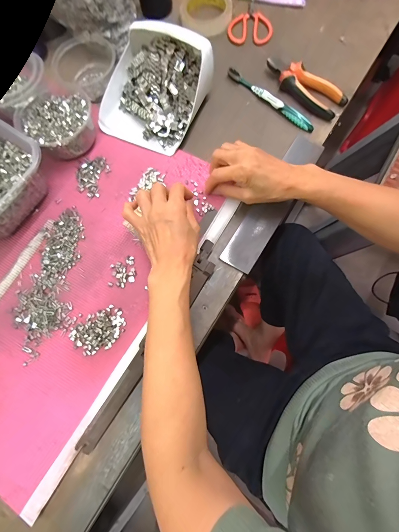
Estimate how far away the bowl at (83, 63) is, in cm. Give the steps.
Edge pixels: (56, 49), (108, 81)
Real span across the line of sight ≈ 11.0 cm
Apparent span = sqrt((108 - 56)^2 + (81 - 49)^2) = 61 px
Focal length ≈ 270 px
Depth = focal length * real span / apparent span = 270 * 11.0 / 61 = 48.7 cm
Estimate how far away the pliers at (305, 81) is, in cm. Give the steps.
Edge pixels: (266, 63), (334, 114)
Real span across the line of sight ≈ 14.7 cm
Apparent span = sqrt((334 - 266)^2 + (114 - 63)^2) = 85 px
Depth = focal length * real span / apparent span = 270 * 14.7 / 85 = 46.7 cm
